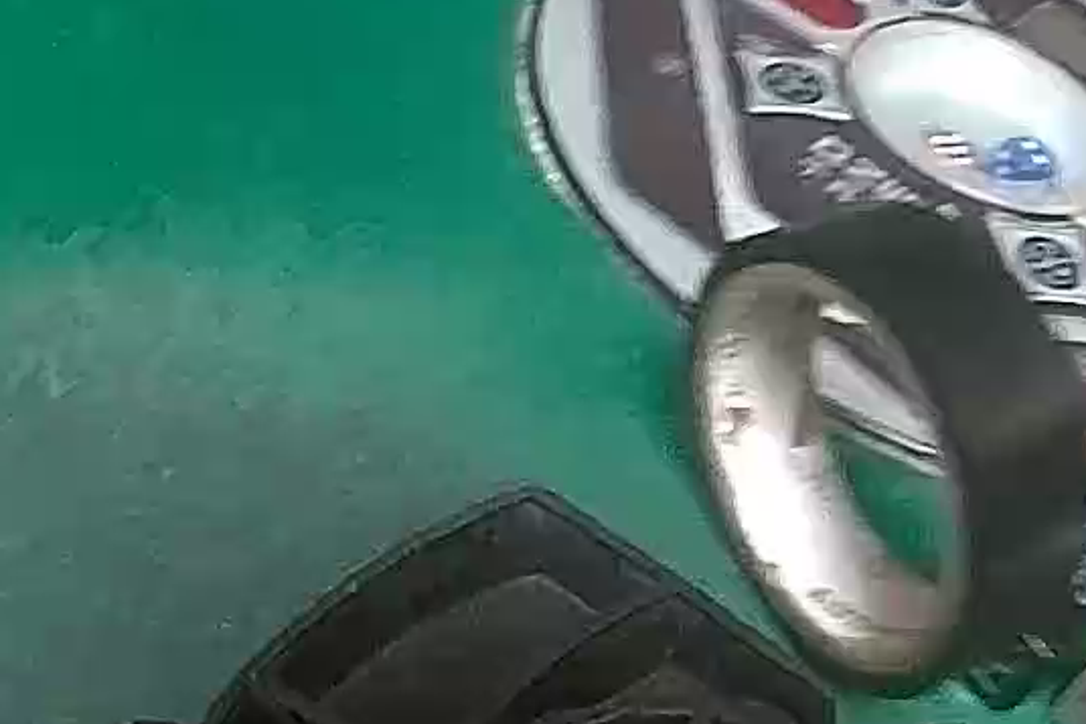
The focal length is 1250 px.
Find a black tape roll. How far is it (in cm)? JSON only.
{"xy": [963, 339], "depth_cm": 12.3}
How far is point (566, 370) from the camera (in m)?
0.187
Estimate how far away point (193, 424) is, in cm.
17.1
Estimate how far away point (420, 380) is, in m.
0.182
